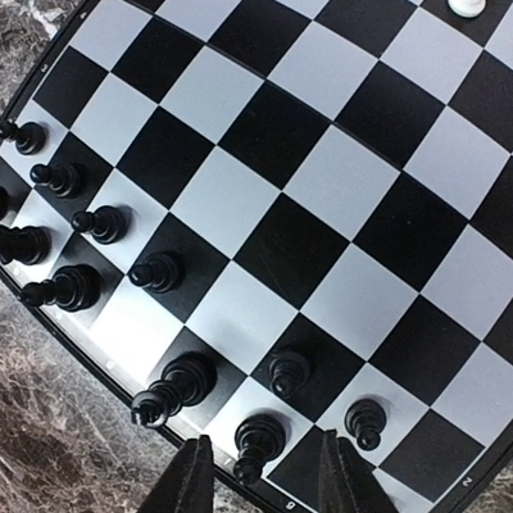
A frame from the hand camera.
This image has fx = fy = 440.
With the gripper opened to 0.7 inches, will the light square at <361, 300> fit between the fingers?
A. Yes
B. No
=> B
